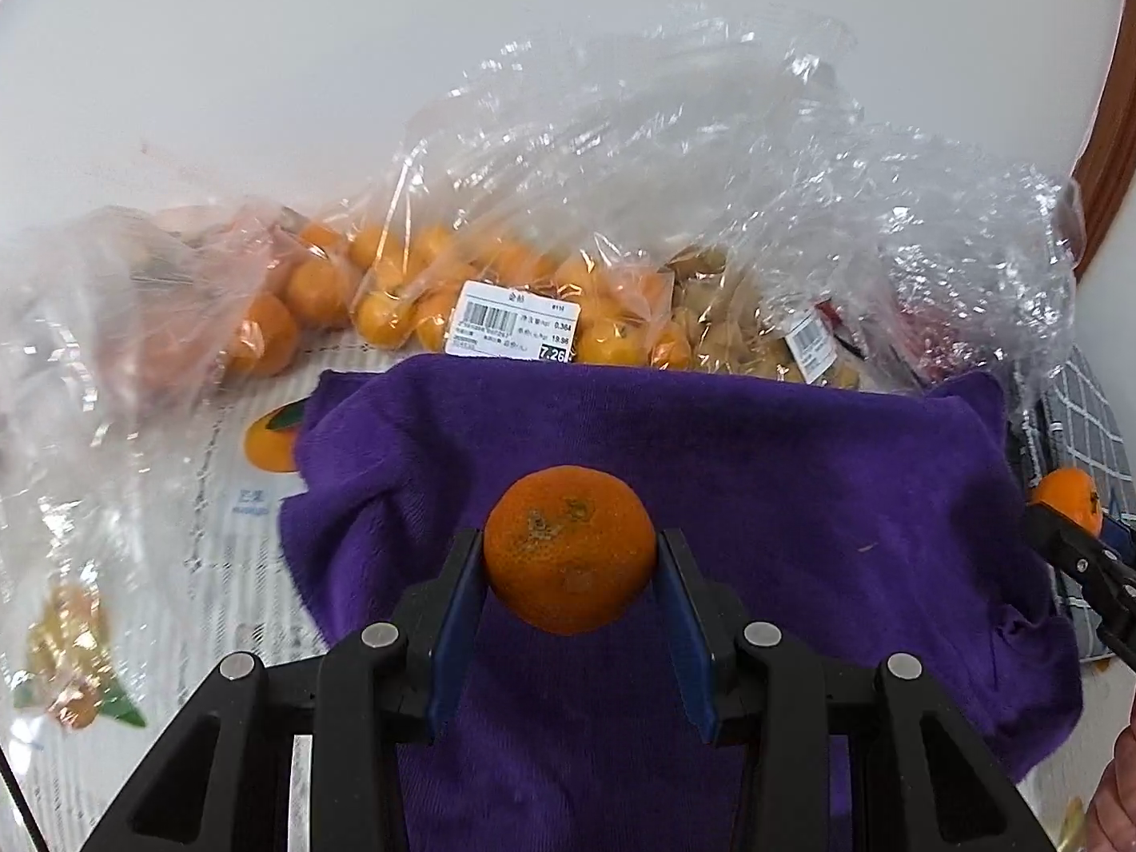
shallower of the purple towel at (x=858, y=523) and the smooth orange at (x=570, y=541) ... the smooth orange
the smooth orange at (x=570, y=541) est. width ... 3.8 centimeters
